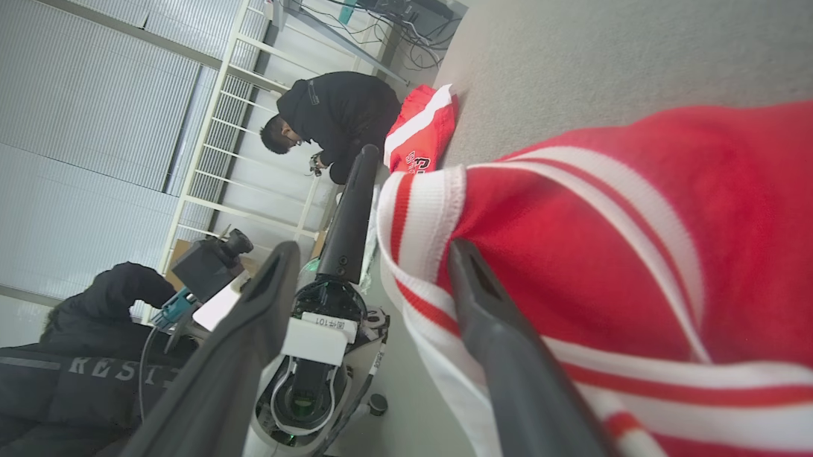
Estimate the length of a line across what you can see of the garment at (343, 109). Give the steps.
Physical span ≈ 51.7 cm
Edges: (310, 141), (377, 78)
Apparent span = √((377 − 310)² + (141 − 78)²) = 92 px
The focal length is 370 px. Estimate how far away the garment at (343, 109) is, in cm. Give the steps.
Distance = focal length × physical span ÷ apparent span = 370 × 51.7 ÷ 92 = 207.9 cm
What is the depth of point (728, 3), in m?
0.164
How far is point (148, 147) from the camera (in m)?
2.581
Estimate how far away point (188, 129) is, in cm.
260.7
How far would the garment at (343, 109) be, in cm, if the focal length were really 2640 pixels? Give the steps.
Distance = focal length × physical span ÷ apparent span = 2640 × 51.7 ÷ 92 = 1483.6 cm
